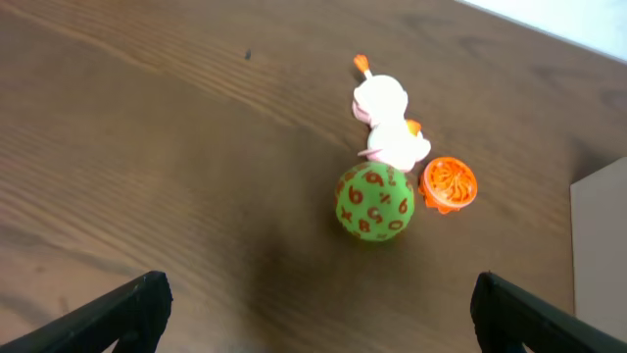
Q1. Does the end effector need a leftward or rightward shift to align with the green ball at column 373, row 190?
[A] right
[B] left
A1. A

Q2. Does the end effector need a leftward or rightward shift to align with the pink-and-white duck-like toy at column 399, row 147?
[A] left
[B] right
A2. B

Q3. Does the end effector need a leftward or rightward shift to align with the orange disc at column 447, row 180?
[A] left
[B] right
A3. B

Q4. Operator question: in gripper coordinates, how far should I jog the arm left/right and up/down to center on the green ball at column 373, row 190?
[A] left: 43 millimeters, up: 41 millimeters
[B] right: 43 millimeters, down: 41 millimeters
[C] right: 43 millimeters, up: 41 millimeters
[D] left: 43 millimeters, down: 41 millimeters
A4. B

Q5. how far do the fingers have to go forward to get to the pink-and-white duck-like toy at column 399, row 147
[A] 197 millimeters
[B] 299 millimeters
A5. A

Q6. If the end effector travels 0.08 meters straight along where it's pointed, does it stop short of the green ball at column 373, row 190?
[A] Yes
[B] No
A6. A

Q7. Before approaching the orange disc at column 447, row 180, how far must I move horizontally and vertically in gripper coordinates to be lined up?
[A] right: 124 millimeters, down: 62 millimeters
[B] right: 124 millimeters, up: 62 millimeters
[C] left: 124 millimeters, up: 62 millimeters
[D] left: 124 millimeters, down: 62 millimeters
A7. A

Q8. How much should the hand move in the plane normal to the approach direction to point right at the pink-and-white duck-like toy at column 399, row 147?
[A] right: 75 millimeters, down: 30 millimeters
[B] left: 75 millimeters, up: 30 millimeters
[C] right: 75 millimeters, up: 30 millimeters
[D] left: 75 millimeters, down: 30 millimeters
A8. A

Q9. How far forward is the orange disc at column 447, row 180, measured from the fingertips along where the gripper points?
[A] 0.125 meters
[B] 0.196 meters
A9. B

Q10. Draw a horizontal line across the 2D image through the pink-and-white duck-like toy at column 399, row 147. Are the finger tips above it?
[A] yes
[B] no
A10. B

